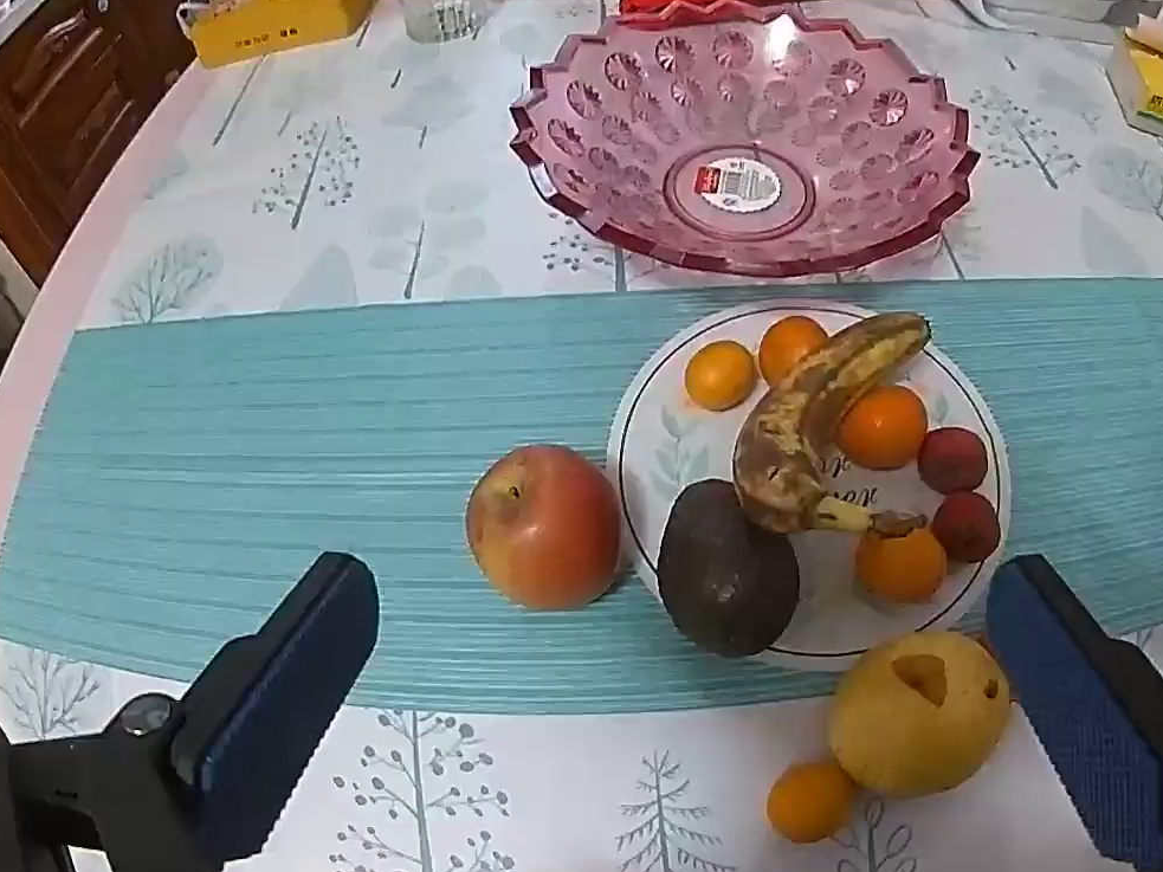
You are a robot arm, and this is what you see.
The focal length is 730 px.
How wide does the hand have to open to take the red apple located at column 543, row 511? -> around 62 mm
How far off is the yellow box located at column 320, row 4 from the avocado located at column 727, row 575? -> around 633 mm
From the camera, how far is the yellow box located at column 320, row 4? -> around 578 mm
